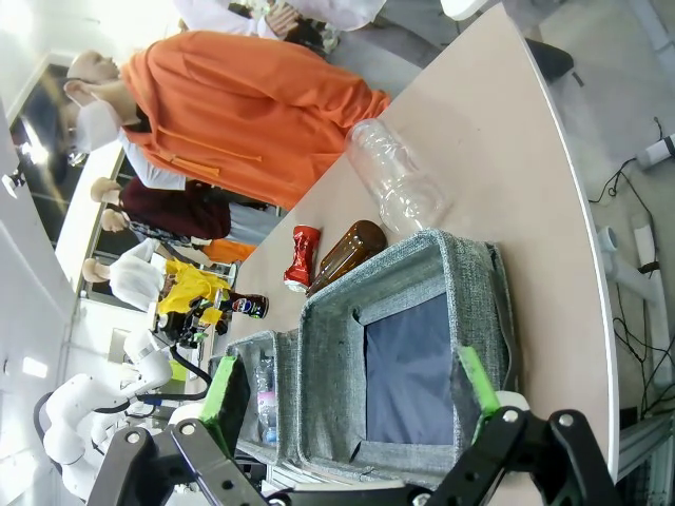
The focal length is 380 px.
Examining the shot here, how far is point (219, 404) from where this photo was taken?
111mm

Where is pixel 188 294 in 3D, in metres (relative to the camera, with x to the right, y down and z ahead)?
(-1.077, 0.234, 2.588)

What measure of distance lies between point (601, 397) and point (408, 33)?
3.503 ft

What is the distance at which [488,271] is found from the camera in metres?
0.324

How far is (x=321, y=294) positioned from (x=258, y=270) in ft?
2.173

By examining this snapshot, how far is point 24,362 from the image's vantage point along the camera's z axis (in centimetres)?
326.0

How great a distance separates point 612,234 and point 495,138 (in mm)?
198

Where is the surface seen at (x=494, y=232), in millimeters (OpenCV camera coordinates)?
(156, -30, 363)

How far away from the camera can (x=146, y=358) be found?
1.000 meters

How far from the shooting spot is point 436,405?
1.235 feet

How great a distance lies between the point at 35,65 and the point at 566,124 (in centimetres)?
618.7

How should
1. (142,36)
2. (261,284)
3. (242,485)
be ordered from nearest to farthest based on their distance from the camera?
(242,485) → (261,284) → (142,36)

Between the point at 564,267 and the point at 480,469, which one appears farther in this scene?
the point at 564,267

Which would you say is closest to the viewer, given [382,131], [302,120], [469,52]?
[469,52]

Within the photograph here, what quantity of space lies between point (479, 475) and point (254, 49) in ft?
2.571

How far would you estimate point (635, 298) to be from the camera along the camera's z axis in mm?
860

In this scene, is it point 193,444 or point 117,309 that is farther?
point 117,309

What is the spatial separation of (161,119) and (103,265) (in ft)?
6.550

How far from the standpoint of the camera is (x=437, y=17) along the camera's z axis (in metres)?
0.898

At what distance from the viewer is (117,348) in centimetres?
539.8

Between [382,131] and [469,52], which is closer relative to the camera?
[469,52]

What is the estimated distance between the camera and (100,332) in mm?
5367

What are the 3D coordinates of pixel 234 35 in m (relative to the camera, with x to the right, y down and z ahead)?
(-0.212, -0.461, 0.664)
